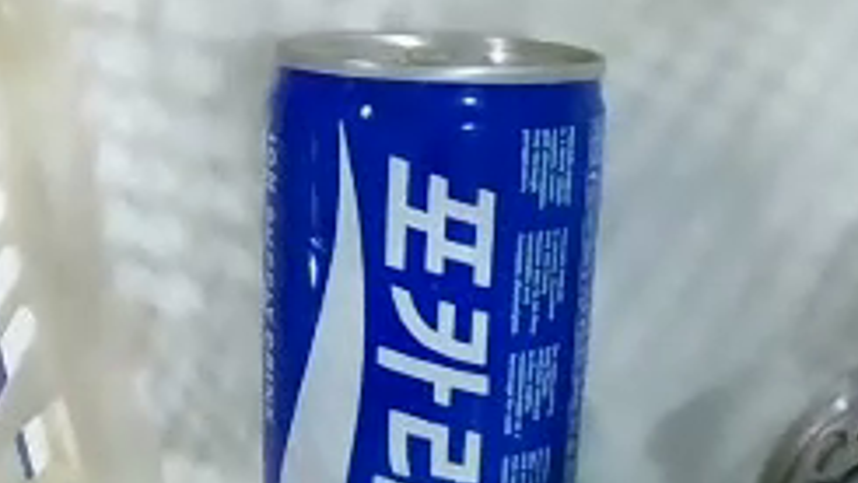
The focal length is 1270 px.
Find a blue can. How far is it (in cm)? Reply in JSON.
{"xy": [432, 159], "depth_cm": 17.1}
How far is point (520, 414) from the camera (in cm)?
18.4
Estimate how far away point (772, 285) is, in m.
0.221
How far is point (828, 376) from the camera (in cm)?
22.5
